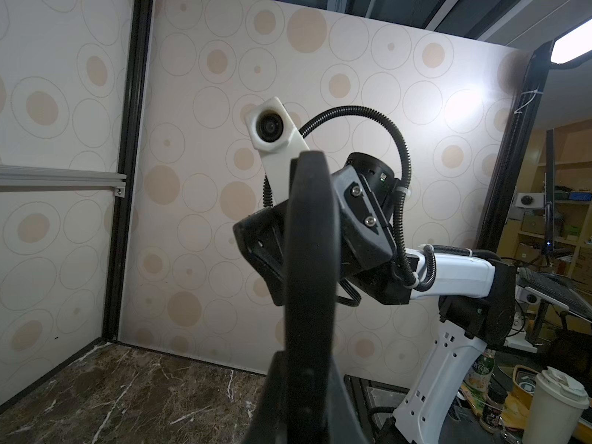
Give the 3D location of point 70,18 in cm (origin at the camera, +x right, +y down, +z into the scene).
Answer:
(-45.4, -38.4, 51.0)

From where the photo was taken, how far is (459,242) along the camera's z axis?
2.270ft

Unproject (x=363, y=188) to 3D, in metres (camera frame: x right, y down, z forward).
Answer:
(0.051, -0.023, 0.184)

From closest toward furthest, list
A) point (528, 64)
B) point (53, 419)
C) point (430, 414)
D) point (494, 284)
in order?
point (494, 284)
point (430, 414)
point (53, 419)
point (528, 64)

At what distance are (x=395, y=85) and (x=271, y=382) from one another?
0.747 m

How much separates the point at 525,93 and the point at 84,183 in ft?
3.570

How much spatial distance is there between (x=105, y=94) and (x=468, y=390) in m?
1.284

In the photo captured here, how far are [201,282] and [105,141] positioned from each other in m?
0.429

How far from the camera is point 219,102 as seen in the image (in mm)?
690

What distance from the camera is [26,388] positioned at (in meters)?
0.540

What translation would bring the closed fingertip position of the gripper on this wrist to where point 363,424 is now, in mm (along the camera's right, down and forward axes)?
(164, 409, 506)

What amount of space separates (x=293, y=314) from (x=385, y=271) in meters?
0.243

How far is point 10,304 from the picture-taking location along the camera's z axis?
502mm

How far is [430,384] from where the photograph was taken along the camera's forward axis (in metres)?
0.408

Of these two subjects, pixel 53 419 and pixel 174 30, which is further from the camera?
pixel 174 30

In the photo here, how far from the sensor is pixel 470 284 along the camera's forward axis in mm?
352

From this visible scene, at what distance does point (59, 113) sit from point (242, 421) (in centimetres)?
72.5

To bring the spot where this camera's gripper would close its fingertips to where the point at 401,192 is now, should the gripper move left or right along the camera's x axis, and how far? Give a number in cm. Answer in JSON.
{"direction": "right", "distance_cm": 10.6}

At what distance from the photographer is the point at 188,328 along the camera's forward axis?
768 millimetres

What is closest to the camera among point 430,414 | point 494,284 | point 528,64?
point 494,284

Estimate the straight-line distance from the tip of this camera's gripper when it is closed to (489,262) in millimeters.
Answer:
412

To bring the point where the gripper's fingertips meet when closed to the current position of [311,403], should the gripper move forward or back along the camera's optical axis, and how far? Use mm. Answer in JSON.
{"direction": "back", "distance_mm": 39}

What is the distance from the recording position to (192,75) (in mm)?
686

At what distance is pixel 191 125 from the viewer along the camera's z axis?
2.301 feet

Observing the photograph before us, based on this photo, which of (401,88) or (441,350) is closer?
(441,350)

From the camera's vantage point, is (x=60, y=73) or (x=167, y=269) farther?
(x=167, y=269)

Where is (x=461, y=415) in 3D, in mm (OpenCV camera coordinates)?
(465, 506, 685)
